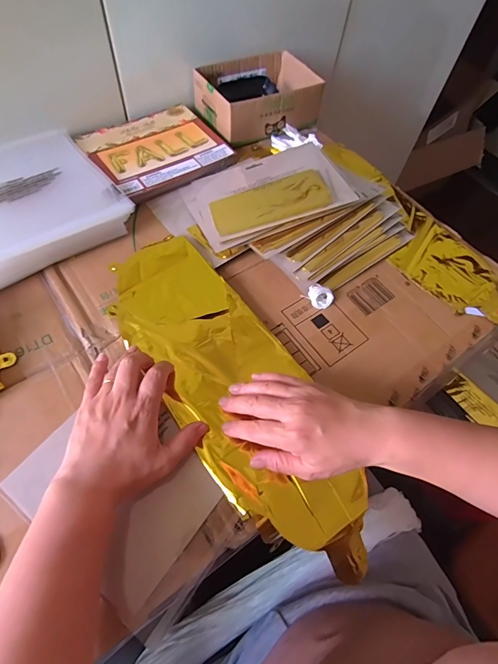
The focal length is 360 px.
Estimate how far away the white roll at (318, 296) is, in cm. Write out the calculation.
Opposite edges: (306, 296), (334, 296)
Physical span ≈ 3.5 cm
Span in the image = 334 − 306 = 28 px
Depth = focal length × physical span / span in the image = 360 × 3.5 / 28 = 45.0 cm
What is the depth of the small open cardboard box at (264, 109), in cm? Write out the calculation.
Opposite edges: (196, 109), (325, 83)
Physical span ≈ 22.3 cm
Span in the image = √((325 − 196)² + (109 − 83)²) = 132 px
Depth = focal length × physical span / span in the image = 360 × 22.3 / 132 = 60.8 cm
